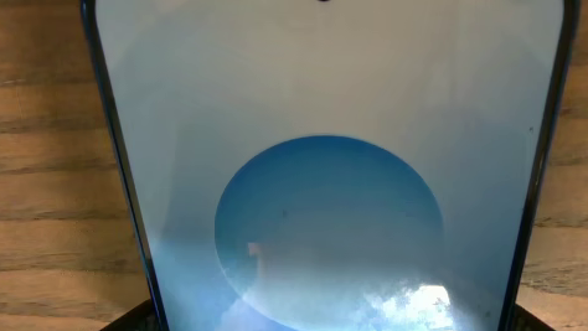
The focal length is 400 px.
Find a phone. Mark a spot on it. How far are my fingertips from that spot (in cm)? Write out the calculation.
Where the fingertips would meet: at (333, 326), depth ≈ 9.5 cm
Phone: at (331, 91), depth ≈ 6.5 cm
Forward = object depth - fingertip depth = 6.5 - 9.5 = -3.0 cm
Right of the fingertips ≈ 0.0 cm
Down from the fingertips ≈ -4.9 cm
Straight-line distance = sqrt(forward^2 + right^2 + down^2) = sqrt((-3.0)^2 + 0.0^2 + (-4.9)^2) = 5.7 cm
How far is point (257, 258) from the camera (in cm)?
7.8
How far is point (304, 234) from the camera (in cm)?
7.6
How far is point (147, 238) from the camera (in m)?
0.08
